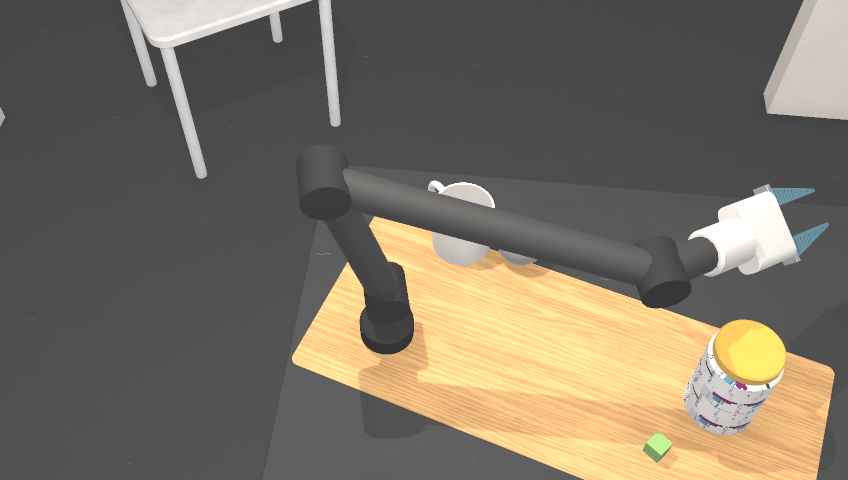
(1) When you look at this photo, can you tell me which of the two, the spot at <283, 324> or the cube at pixel <657, 446>, is positioned farther away from the camera that took it?
Solution: That would be the spot at <283, 324>.
(2) Is the spot at <423, 253> less than 0.7 meters away from where the picture was taken? (Y/N)
Solution: N
(3) How far away from the viewer does the jar at pixel <735, 376> sit (m)? Roughly is fine.
Solution: Around 1.0 meters.
